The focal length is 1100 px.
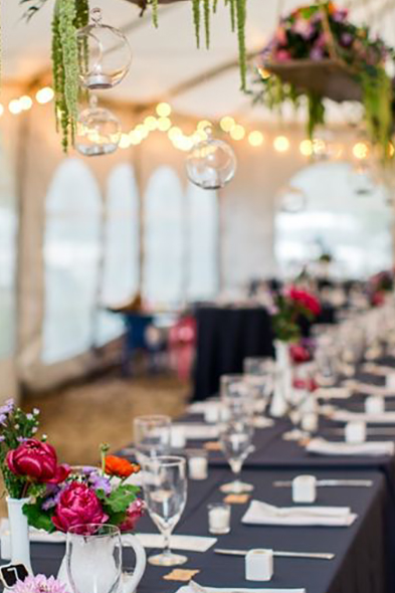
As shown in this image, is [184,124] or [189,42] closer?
[189,42]

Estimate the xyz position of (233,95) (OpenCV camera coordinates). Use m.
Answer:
(0.39, -2.14, 11.73)

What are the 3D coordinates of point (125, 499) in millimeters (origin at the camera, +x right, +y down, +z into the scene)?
(-133, 371, 2030)

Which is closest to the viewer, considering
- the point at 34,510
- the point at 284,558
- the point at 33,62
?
the point at 34,510

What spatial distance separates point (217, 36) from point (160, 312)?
2.90 m

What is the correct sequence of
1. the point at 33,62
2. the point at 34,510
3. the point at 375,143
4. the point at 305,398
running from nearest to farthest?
the point at 34,510 → the point at 305,398 → the point at 375,143 → the point at 33,62

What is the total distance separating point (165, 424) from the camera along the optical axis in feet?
9.70

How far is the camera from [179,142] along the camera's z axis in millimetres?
10839

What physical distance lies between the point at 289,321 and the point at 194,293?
363 inches

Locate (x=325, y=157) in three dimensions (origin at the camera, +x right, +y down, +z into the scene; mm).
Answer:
(717, -783, 6197)

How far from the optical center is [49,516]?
2086mm

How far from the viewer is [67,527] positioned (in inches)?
77.1

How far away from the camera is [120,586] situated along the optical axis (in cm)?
200

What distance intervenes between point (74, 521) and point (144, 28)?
22.8 feet

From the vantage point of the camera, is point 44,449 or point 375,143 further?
point 375,143

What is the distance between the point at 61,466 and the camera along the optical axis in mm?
2141

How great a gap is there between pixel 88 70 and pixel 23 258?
289 inches

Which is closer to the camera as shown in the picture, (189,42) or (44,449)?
(44,449)

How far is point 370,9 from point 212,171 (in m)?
6.72

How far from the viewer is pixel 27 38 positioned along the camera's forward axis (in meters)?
7.67

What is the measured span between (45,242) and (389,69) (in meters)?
4.24

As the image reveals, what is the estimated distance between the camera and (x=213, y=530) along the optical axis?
278 centimetres

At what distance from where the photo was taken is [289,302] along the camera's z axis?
4839 mm
